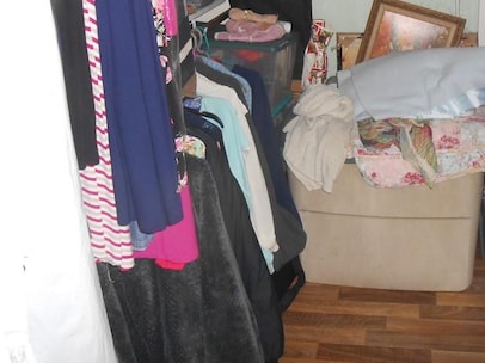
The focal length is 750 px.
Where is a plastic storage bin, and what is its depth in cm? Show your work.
Position in the image: (262, 63)
Edge pixels: (214, 40), (290, 79)
Size in the image = sqrt((290 - 214)^2 + (79 - 40)^2) = 85 px
Physical size ≈ 33.5 cm
Depth = focal length * physical size / size in the image = 750 * 33.5 / 85 = 295.6 cm
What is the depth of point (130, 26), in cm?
177.0
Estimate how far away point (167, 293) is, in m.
2.242
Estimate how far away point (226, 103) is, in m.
2.392
